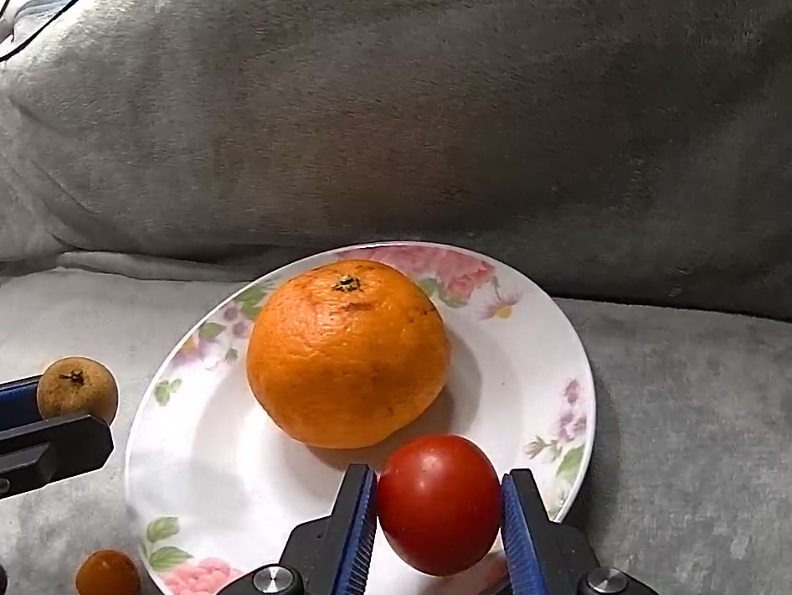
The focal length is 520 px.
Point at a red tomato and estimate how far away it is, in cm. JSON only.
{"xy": [440, 501], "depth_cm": 10.8}
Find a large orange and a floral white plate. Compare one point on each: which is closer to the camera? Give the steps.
Large orange: at (347, 346), depth ≈ 16.2 cm
Floral white plate: at (218, 486), depth ≈ 18.7 cm
Compare the depths: 16.2 < 18.7
Closer to the camera: large orange
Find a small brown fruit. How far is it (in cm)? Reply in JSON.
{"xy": [74, 384], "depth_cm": 12.9}
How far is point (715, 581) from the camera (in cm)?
13.8
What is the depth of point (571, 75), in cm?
16.1
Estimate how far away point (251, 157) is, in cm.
21.8
